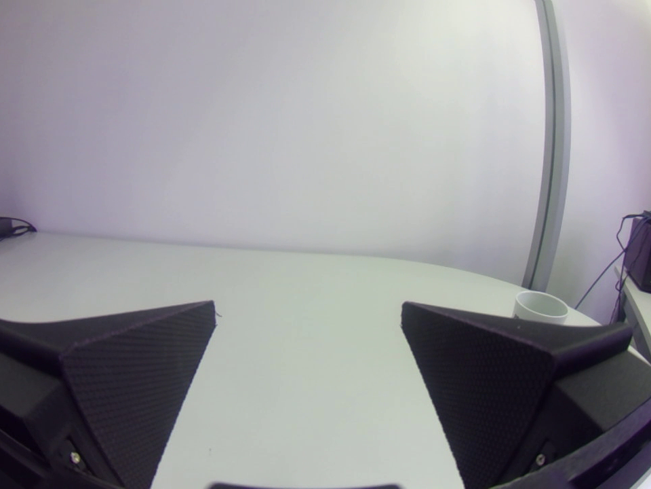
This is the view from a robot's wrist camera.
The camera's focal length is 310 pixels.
> nearer the camera? the spot at pixel (277, 288) or the spot at pixel (301, 162)
spot at pixel (277, 288)
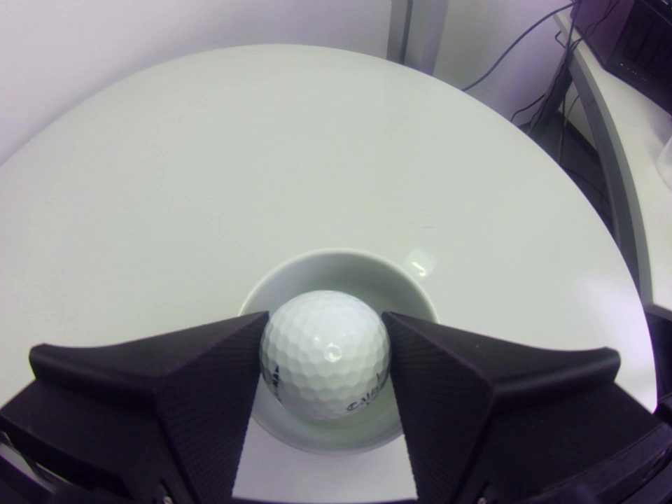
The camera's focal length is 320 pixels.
> nearer the camera? the spot at pixel (117, 101) or the spot at pixel (458, 137)
spot at pixel (458, 137)
